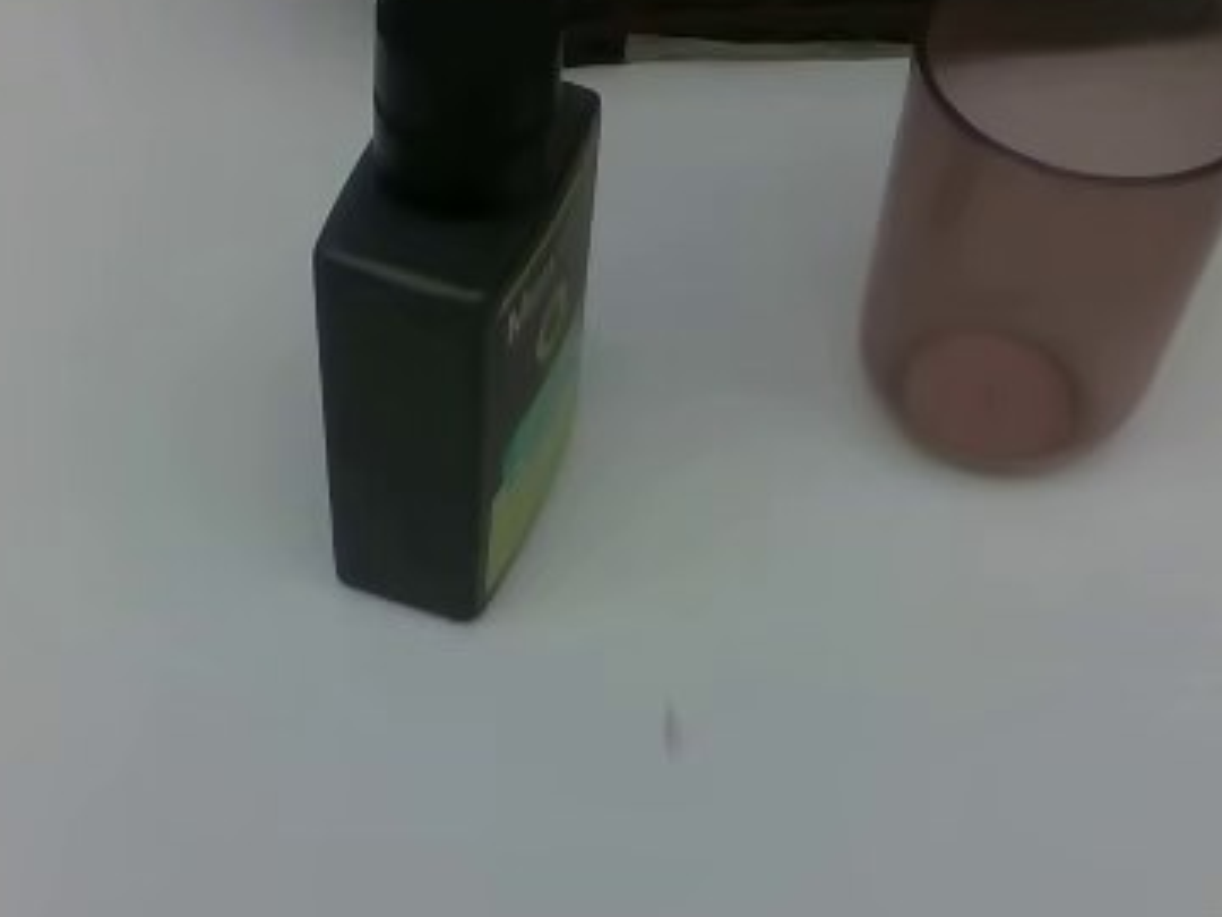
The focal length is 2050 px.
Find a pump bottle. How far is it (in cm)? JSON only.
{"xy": [453, 341], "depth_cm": 34.7}
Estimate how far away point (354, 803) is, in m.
0.397
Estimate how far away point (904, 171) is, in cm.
41.1
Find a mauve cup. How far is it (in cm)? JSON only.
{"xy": [1060, 205], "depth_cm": 37.8}
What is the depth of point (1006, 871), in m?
0.391
